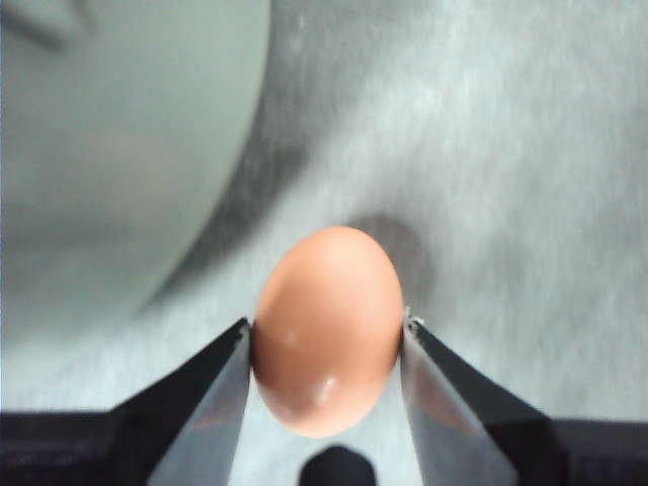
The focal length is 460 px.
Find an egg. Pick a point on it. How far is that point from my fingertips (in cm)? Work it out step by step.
Where the fingertips would meet: at (331, 329), depth ≈ 13.4 cm
Egg: at (327, 329), depth ≈ 11.2 cm
Forward = object depth - fingertip depth = 11.2 - 13.4 = -2.2 cm
Right of the fingertips ≈ -0.1 cm
Down from the fingertips ≈ -0.4 cm
Straight-line distance = sqrt(forward^2 + right^2 + down^2) = sqrt((-2.2)^2 + (-0.1)^2 + (-0.4)^2) = 2.2 cm
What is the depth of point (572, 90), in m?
0.151
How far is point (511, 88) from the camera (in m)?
0.154
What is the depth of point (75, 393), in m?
0.169
